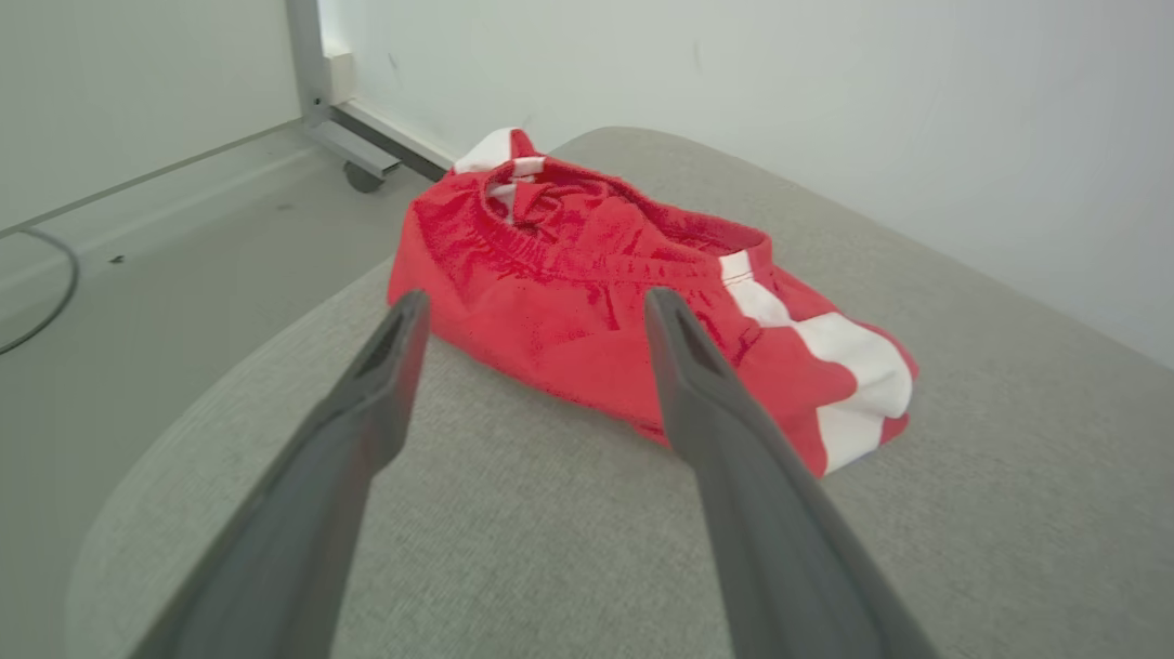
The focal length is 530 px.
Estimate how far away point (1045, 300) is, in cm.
49.0
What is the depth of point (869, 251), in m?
0.373
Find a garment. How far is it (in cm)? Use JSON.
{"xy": [542, 246], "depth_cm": 28.4}
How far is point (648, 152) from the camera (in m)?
0.457
